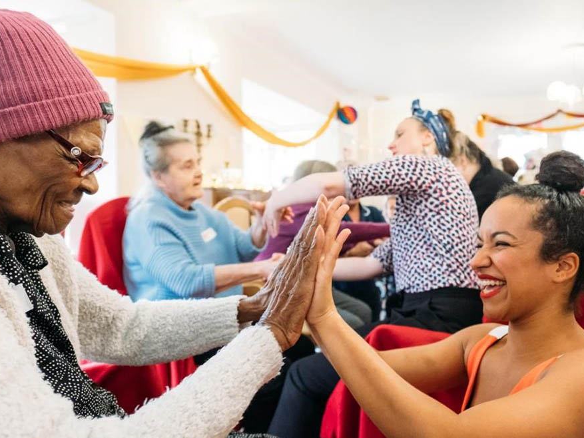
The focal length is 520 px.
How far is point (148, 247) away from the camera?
7.07 feet

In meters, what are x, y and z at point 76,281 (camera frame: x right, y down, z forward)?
(-0.52, 0.15, 1.26)

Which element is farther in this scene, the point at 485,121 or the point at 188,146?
the point at 485,121

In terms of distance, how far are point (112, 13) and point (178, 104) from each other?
3.43ft

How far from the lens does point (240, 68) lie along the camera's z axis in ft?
19.7

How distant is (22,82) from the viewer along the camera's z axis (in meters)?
0.89

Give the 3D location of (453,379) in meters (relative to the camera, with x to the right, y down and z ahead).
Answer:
(0.42, 0.42, 1.35)

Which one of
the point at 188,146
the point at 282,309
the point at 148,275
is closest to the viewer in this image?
the point at 282,309

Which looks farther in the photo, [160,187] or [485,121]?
[485,121]

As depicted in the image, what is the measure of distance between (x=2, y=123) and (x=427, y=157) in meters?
1.27

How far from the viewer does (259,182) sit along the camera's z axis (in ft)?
19.8

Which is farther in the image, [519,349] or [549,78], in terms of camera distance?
[549,78]

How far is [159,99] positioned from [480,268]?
3970 millimetres

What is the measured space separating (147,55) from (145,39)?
0.13 meters

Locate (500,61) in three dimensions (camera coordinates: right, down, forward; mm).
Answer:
(2931, -2215, 7272)

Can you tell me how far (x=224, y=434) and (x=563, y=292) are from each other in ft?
2.65

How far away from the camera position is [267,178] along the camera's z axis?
7.51 m

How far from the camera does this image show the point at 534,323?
3.86 feet

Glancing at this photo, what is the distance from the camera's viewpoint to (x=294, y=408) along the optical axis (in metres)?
1.63

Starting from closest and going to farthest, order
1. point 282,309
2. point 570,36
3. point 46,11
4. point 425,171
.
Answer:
1. point 282,309
2. point 425,171
3. point 46,11
4. point 570,36

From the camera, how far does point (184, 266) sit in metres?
2.14

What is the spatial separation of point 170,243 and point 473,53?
5.95 m

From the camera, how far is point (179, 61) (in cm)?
496
